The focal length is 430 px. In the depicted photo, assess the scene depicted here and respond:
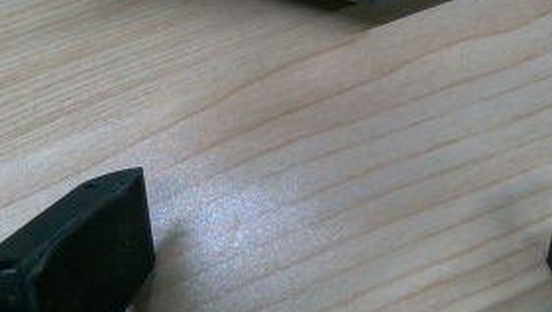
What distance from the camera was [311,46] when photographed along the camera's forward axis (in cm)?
17.1

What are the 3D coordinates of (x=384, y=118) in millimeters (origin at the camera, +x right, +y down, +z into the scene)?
(39, -14, 153)

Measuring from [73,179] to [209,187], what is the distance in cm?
4.7

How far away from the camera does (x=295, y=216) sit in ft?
0.451

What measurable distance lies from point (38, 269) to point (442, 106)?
0.444ft

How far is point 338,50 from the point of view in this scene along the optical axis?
0.555 ft

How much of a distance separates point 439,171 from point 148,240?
0.095m

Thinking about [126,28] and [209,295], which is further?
[126,28]

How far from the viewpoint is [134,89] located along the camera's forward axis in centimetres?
16.7

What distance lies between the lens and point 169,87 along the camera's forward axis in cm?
16.6

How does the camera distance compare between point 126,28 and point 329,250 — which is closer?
point 329,250

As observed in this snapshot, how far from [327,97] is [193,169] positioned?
0.055m

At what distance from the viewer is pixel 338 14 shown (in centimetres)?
17.8

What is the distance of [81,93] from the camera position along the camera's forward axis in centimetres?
16.7

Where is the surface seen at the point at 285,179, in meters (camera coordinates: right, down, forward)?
(0.004, 0.008, 0.144)

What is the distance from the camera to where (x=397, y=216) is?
0.135m

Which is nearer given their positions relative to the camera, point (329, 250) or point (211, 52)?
point (329, 250)

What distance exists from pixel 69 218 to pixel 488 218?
0.388ft

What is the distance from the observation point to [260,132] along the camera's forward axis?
0.504 ft

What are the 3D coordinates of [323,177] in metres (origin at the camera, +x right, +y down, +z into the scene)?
(0.016, 0.007, 0.144)

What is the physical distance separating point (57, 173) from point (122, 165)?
0.022 meters
